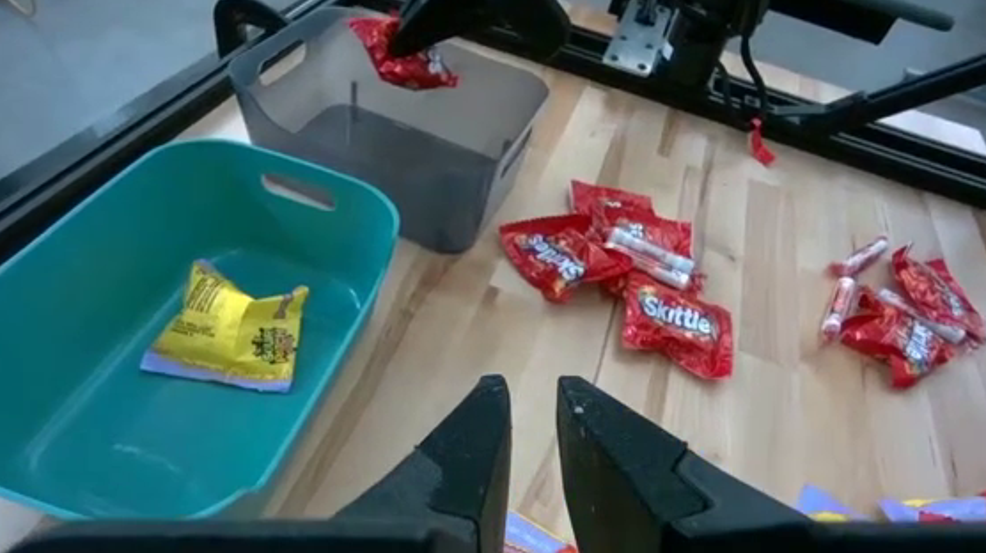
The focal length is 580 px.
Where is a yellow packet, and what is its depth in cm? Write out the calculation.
Location: (226, 344)
Endpoints: (178, 317), (298, 339)
Size in the image = sqrt((298 - 178)**2 + (339 - 317)**2) = 122 px
Physical size ~ 6.3 cm
Depth = focal length * physical size / size in the image = 580 * 6.3 / 122 = 30.0 cm
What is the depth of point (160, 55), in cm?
200.0
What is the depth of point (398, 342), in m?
0.35
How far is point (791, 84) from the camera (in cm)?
63.9
